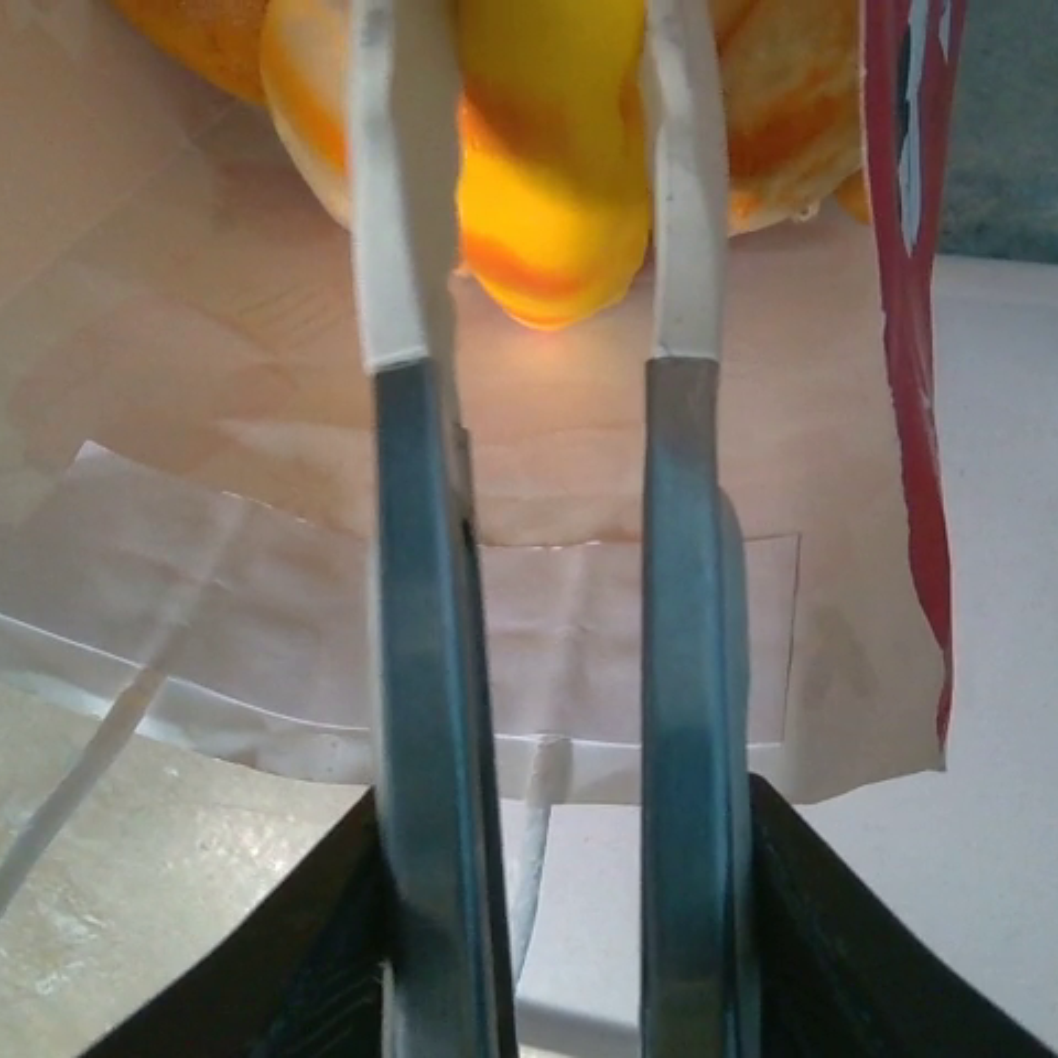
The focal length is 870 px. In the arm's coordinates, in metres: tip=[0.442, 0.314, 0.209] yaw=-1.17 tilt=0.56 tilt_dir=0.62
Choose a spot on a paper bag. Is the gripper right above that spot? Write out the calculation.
Paper bag: pixel (111, 424)
Going straight down, the gripper lands at: (569, 818)
Gap right in the picture ≈ -0.110 m
Gap up in the picture ≈ 0.061 m
Picture right, in the arm's axes = (cos(yaw), sin(yaw)) = (cos(-1.17), sin(-1.17)) = (0.390, -0.921)
Picture up, in the arm's axes = (-sin(yaw), cos(yaw)) = (0.921, 0.390)
Move = gap right × picture right + gap up × picture up = -0.110 × (0.390, -0.921) + 0.061 × (0.921, 0.390) = (0.013, 0.125) m
Goal = tip + move = (0.442, 0.314) + (0.013, 0.125) = (0.455, 0.439) m
Distance to move = √(0.013² + 0.125²) = 0.126 m
Lined up (within 0.02 m)? 0.126 ≥ 0.02, so no
